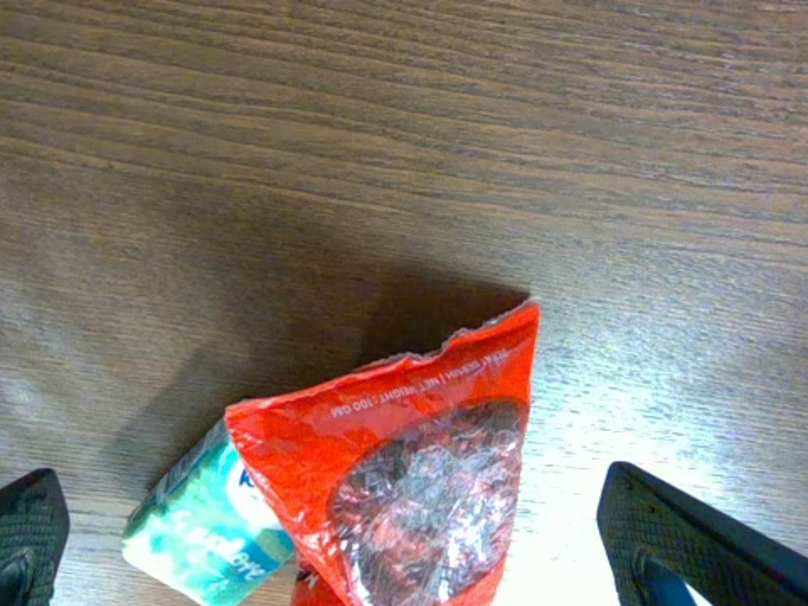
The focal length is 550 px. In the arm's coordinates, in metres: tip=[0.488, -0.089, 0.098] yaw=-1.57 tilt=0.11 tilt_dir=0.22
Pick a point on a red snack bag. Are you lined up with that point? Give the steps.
Red snack bag: pixel (381, 451)
Where the gripper would land: (341, 299)
Error right in the image ≈ 0.013 m
Error up in the image ≈ -0.029 m
Image right, in the arm's axes = (cos(yaw), sin(yaw)) = (cos(-1.57), sin(-1.57)) = (0.001, -1.000)
Image up, in the arm's axes = (-sin(yaw), cos(yaw)) = (1.000, 0.001)
Move = error right × image right + error up × image up = 0.013 × (0.001, -1.000) + (-0.029) × (1.000, 0.001) = (-0.029, -0.013) m
Target = tip + move = (0.488, -0.089) + (-0.029, -0.013) = (0.459, -0.102) m
Length of the move = √((-0.029)² + (-0.013)²) = 0.032 m
Lined up (within 0.02 m)? 0.032 ≥ 0.02, so no
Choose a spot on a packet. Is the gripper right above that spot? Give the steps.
Packet: pixel (206, 539)
Where the gripper would land: (341, 299)
Error right in the image ≈ -0.048 m
Error up in the image ≈ -0.084 m
Image right, in the arm's axes = (cos(yaw), sin(yaw)) = (cos(-1.57), sin(-1.57)) = (0.001, -1.000)
Image up, in the arm's axes = (-sin(yaw), cos(yaw)) = (1.000, 0.001)
Move = error right × image right + error up × image up = -0.048 × (0.001, -1.000) + (-0.084) × (1.000, 0.001) = (-0.084, 0.048) m
Target = tip + move = (0.488, -0.089) + (-0.084, 0.048) = (0.404, -0.041) m
Length of the move = √((-0.084)² + 0.048²) = 0.097 m
Lined up (within 0.02 m)? 0.097 ≥ 0.02, so no
